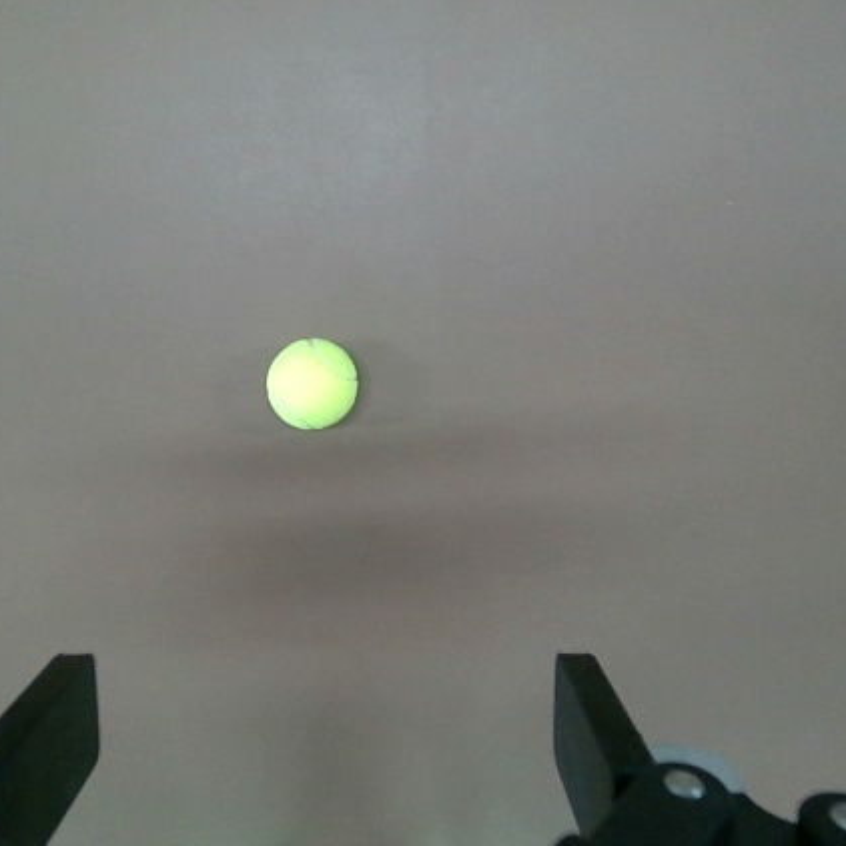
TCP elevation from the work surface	43.5 cm
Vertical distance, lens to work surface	58.7 cm
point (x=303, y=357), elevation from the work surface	4.0 cm
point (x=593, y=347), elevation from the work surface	0.0 cm
